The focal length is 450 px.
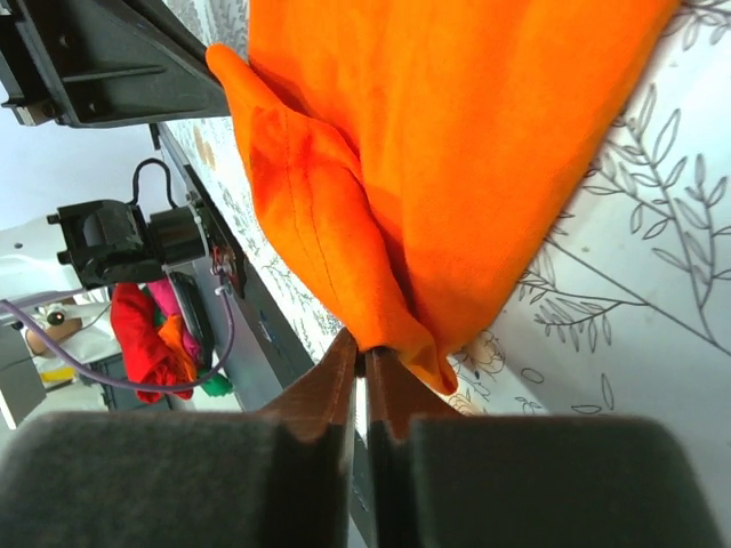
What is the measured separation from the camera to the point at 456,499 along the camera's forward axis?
0.099 feet

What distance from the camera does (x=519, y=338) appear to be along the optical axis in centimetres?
13.4

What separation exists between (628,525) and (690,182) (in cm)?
7.6

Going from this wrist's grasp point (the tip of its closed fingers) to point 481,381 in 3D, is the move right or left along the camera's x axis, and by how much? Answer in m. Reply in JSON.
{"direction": "right", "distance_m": 0.042}

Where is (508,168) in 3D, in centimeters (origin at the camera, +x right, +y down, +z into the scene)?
(3.4, -2.6, 10.5)

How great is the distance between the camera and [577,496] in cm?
3.0

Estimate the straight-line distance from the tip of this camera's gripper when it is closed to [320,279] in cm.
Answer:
2.4

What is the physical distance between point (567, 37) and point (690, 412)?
3.20 inches

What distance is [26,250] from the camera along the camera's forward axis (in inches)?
16.16

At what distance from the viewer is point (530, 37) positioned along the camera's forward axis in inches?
3.49

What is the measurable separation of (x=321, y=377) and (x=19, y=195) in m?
0.794

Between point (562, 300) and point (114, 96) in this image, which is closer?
point (562, 300)

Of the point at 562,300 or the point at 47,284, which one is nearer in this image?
the point at 562,300

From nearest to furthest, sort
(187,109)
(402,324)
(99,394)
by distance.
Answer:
(402,324) → (187,109) → (99,394)

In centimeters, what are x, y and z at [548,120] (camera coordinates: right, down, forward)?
(3.8, -3.3, 9.3)

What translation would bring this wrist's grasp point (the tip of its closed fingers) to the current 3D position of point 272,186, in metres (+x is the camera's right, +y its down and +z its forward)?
(-0.033, -0.053, 0.015)

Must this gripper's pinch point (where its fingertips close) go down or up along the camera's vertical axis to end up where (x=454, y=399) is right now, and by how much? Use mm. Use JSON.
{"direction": "down", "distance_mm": 28}

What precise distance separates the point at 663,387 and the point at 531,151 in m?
0.060

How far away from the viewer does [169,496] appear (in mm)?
30

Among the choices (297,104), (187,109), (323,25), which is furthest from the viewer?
(187,109)

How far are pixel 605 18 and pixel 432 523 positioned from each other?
8.8 centimetres

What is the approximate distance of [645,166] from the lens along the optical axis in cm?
8.8

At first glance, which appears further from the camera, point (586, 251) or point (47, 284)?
point (47, 284)

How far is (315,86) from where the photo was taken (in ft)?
0.588

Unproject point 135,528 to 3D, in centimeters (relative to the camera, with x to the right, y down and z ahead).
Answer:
(-1.5, 1.6, 2.9)

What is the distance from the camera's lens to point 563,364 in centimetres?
12.2

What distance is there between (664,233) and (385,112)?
0.281 ft
